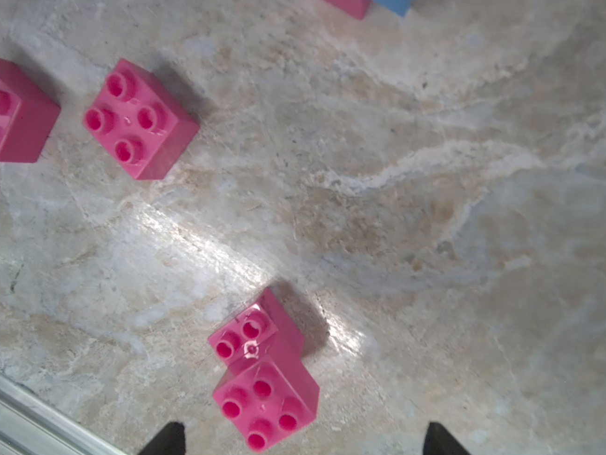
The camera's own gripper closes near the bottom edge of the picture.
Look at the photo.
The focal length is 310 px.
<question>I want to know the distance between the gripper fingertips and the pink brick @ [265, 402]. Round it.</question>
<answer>Close to 3 cm.</answer>
